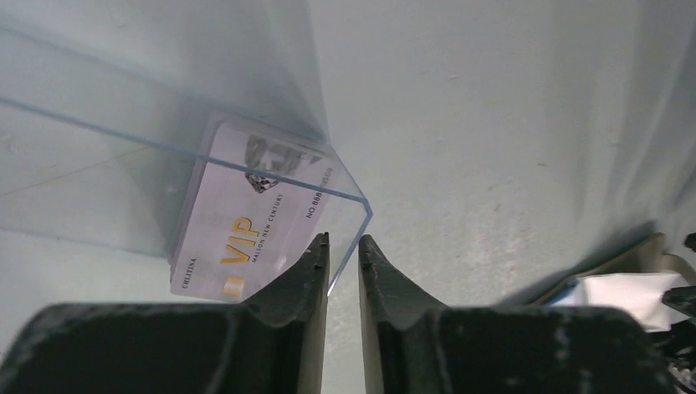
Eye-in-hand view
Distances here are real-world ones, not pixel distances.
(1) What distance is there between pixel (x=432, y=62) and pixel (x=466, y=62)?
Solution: About 2 centimeters.
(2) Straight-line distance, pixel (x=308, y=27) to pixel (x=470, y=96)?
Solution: About 9 centimeters.
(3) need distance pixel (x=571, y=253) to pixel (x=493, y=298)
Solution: About 7 centimeters.
